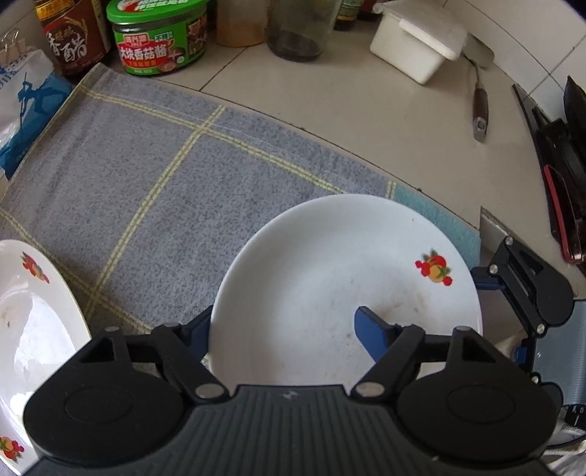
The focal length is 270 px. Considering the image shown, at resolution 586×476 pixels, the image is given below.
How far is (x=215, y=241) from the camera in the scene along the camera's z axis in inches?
6.89

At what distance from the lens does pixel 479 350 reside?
7.5cm

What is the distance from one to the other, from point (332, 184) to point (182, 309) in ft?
0.47

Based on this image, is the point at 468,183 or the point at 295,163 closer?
the point at 295,163

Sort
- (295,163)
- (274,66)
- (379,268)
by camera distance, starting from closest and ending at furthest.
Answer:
(379,268) → (295,163) → (274,66)

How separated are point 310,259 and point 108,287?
14.0cm

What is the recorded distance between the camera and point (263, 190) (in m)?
0.19

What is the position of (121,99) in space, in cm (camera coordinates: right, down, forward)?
(-16.8, -14.3, 19.0)

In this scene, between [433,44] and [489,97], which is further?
[489,97]

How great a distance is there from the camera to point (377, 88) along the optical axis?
0.849 feet

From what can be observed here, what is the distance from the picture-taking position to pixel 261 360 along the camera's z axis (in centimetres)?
14.2

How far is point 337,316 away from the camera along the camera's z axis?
0.17 metres

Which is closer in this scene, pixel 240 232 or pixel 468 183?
pixel 240 232

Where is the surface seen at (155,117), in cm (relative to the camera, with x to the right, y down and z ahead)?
(-12.4, -11.3, 19.3)

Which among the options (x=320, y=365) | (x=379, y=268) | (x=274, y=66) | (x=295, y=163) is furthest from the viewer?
(x=274, y=66)

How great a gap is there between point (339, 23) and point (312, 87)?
0.16 meters

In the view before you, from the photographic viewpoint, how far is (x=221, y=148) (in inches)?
7.70

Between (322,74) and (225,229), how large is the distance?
0.20 m

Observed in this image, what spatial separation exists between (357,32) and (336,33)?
4.3cm

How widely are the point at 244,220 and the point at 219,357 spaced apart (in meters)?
0.10

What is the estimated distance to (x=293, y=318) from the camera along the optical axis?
6.22 inches

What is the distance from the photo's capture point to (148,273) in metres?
0.16

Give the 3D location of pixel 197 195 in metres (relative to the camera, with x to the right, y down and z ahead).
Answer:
(-0.071, -0.037, 0.182)
